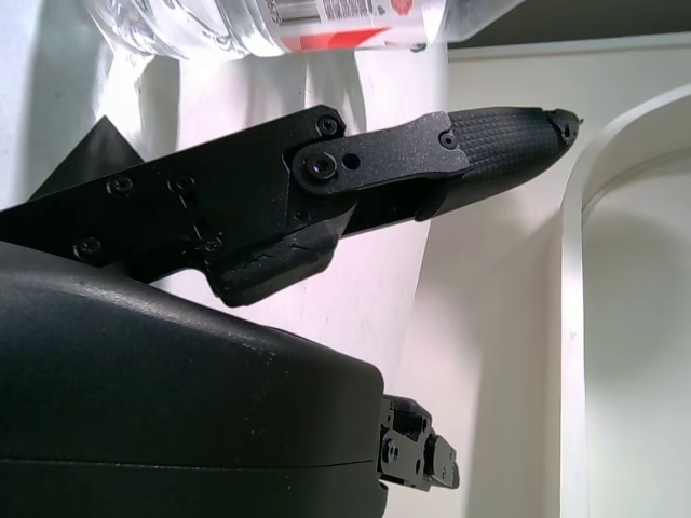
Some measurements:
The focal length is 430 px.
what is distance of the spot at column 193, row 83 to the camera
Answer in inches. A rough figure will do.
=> 7 inches
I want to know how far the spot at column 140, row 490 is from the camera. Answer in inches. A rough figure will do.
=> 2 inches
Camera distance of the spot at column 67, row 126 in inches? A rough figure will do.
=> 5 inches
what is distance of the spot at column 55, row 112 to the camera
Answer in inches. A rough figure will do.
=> 5 inches
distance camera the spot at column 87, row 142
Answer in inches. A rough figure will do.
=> 5 inches
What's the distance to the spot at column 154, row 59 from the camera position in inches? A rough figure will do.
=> 6 inches
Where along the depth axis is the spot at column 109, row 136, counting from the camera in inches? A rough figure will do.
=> 5 inches
